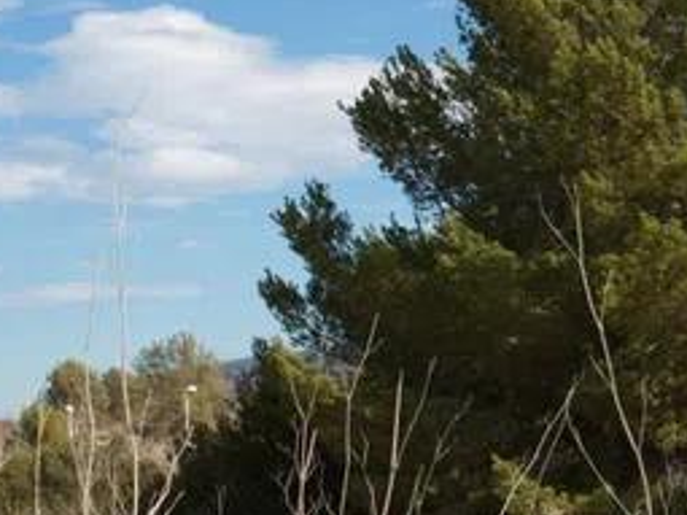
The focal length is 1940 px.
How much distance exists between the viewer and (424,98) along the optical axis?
25738 mm

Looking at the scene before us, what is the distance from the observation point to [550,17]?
78.7 feet

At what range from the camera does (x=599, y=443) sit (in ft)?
77.2

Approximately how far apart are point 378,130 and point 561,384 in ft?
15.0

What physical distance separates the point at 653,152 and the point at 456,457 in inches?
167

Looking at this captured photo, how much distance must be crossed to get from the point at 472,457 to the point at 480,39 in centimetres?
570

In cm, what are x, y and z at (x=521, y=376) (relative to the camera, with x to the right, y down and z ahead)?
(217, 144, 2377)

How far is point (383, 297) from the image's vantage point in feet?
77.9

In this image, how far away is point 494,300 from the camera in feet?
73.8

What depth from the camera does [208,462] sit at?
27366 mm

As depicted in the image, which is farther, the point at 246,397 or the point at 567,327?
the point at 246,397

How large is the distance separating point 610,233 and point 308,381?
3.94m

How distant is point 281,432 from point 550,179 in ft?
18.5

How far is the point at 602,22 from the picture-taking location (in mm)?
24387

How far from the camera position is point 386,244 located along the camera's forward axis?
24.1 metres

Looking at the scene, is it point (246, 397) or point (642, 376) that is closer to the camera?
point (642, 376)

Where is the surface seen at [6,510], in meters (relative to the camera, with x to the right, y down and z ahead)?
(-4.43, 3.33, 26.23)

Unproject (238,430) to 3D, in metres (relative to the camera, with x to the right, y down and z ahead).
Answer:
(-1.48, 2.43, 27.85)

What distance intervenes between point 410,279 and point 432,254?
842 mm

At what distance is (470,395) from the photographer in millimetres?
23531
